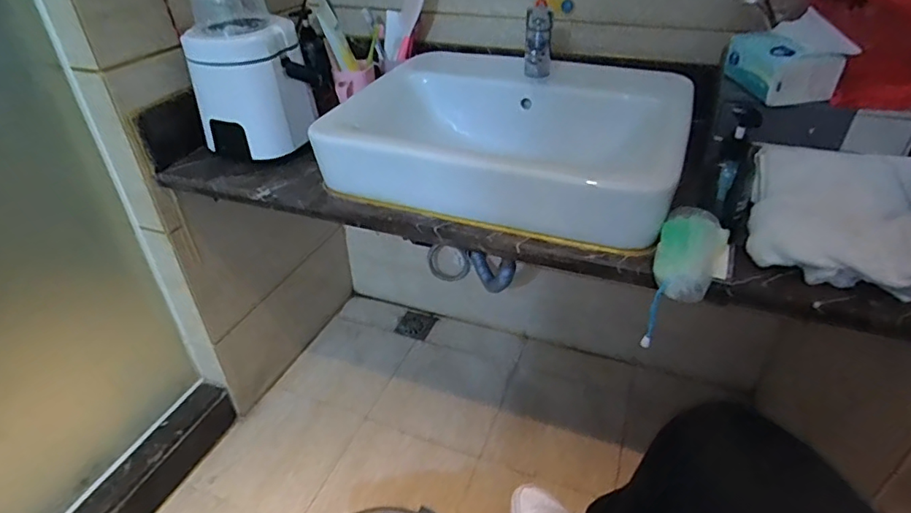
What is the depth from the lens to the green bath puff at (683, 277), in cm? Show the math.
Edge pixels: (685, 206), (645, 348)
Physical span across the line of sight ≈ 18.0 cm
Span in pixels = √((685 − 645)² + (348 − 206)²) = 148 px
Focal length ≈ 530 px
Distance = focal length × physical span ÷ span in pixels = 530 × 18.0 ÷ 148 = 64.5 cm
